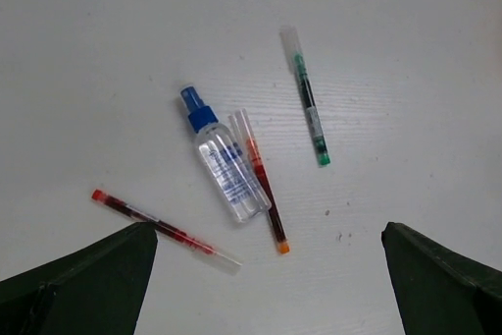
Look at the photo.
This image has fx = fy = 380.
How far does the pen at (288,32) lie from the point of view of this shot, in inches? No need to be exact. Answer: 15 inches
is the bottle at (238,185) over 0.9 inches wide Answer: yes
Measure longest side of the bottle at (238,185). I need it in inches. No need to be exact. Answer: 5 inches
